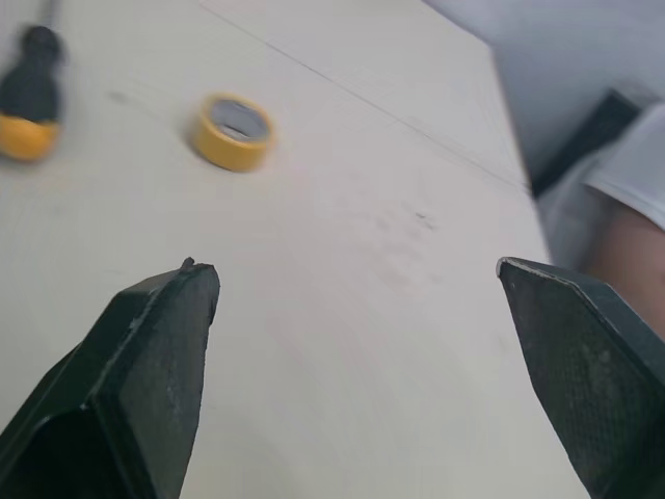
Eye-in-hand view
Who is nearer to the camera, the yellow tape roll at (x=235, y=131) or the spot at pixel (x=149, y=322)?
The spot at pixel (x=149, y=322)

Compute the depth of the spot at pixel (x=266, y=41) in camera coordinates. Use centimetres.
33.7 centimetres

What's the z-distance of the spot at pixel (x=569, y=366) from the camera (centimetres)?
7.1 centimetres

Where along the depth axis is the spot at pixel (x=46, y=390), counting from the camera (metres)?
0.056 metres

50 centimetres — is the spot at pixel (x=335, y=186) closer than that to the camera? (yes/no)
Yes

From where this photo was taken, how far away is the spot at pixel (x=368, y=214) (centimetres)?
25.8 centimetres

